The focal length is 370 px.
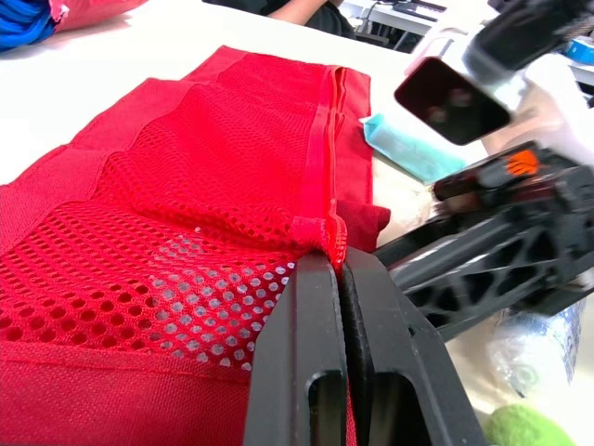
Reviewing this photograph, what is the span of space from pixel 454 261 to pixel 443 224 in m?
0.035

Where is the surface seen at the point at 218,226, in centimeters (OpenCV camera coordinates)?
(-2.7, 0.0, 12.4)

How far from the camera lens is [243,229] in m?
0.120

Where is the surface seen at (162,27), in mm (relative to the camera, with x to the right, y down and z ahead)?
(-167, -245, 440)

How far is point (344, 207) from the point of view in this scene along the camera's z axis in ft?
0.618

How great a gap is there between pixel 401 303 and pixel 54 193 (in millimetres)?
149

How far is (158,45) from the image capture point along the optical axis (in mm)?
384

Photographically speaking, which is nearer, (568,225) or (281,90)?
(568,225)

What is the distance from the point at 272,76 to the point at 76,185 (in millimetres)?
224

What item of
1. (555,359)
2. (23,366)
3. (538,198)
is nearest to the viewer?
(23,366)

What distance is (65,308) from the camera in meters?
0.092

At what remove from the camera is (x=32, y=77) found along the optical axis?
0.273 metres

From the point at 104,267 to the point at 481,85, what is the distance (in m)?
0.135

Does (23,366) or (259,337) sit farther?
(23,366)

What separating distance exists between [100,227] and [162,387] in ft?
0.227

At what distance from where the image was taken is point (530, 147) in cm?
12.6

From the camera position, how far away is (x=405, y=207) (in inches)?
9.41

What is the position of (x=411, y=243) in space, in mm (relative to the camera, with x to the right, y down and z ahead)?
(45, 7, 143)

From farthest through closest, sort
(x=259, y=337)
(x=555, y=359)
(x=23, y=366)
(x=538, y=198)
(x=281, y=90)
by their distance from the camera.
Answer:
(x=281, y=90)
(x=555, y=359)
(x=538, y=198)
(x=23, y=366)
(x=259, y=337)

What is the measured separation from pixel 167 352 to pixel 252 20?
1.876ft

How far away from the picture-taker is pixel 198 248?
117mm

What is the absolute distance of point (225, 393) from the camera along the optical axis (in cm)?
8.7

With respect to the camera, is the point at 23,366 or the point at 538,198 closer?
the point at 23,366
